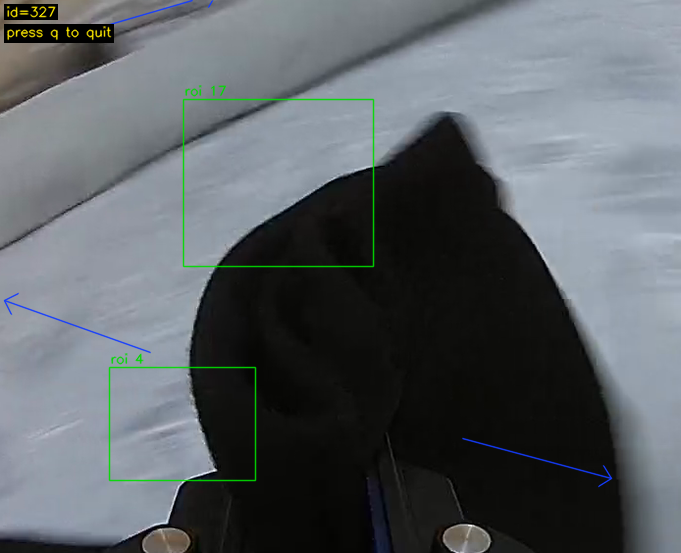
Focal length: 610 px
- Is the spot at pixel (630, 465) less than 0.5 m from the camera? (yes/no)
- yes
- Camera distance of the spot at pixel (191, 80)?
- About 0.836 m.
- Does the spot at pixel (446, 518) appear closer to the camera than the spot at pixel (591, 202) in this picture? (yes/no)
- yes
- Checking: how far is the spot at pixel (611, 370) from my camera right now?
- 0.275 m, roughly.
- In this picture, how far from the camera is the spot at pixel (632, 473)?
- The depth is 0.231 m.
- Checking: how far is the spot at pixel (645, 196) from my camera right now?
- Maybe 0.353 m.
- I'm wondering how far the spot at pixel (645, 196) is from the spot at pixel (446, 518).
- That's roughly 0.334 m.
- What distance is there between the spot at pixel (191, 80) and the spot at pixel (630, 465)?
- Straight line: 0.781 m.
